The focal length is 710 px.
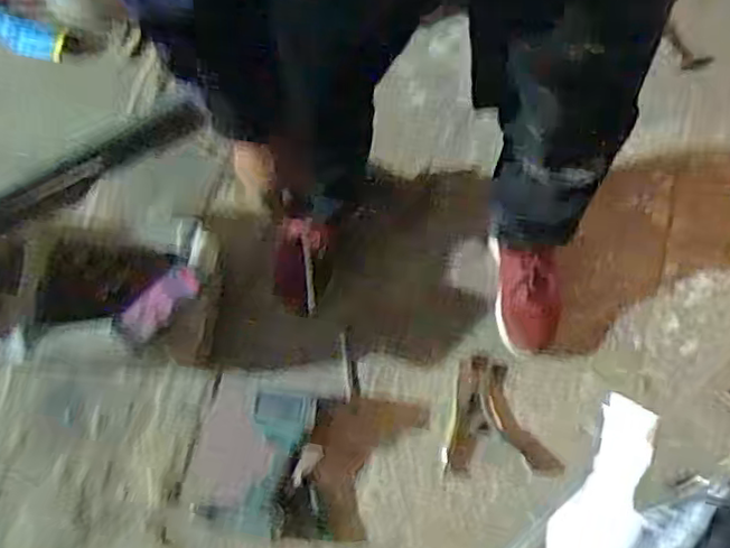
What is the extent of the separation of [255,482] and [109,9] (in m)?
1.090

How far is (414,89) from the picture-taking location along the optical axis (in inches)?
53.59

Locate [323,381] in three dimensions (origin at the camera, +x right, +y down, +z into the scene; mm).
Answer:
(-71, 182, 1187)

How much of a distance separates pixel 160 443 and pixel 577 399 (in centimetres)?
70.9

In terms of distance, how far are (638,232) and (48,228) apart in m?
1.038

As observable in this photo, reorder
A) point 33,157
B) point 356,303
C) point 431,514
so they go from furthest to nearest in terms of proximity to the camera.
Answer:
point 33,157, point 356,303, point 431,514

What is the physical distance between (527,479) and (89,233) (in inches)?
34.39

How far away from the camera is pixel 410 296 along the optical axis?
1.289 m

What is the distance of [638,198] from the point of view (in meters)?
1.344

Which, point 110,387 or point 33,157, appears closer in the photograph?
point 110,387

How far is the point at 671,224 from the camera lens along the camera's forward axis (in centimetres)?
133.0

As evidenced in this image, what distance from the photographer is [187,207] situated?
4.189ft

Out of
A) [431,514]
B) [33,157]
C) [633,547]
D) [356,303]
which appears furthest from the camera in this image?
[33,157]

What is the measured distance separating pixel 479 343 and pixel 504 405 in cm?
11.5

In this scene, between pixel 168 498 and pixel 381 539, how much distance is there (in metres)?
0.361

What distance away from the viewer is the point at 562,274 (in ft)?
4.154

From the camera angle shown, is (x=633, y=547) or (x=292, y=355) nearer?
(x=633, y=547)

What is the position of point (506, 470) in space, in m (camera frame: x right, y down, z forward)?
(0.231, 0.321, 1.151)

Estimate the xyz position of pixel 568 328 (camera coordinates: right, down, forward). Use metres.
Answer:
(0.348, 0.096, 1.232)

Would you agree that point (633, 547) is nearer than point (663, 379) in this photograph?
Yes

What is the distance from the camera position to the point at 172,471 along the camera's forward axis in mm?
1176

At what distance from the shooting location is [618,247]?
1314 mm

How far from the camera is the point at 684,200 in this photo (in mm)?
1344
